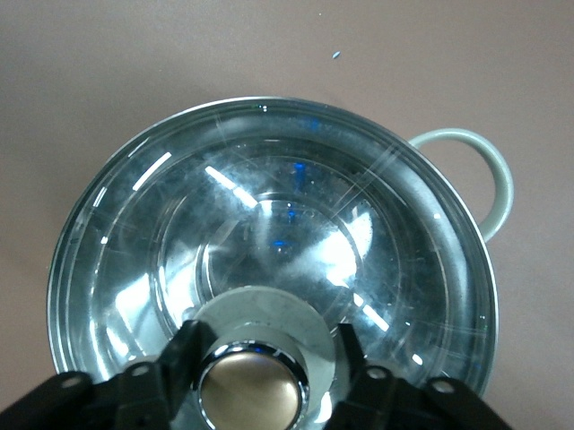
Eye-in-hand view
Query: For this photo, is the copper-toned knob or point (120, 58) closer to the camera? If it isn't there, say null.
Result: the copper-toned knob
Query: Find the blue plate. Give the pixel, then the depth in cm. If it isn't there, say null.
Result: null
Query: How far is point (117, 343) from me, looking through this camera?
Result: 21.4 cm
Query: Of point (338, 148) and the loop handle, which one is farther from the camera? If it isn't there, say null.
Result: the loop handle
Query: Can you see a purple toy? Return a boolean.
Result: false
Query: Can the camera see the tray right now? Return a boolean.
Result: false
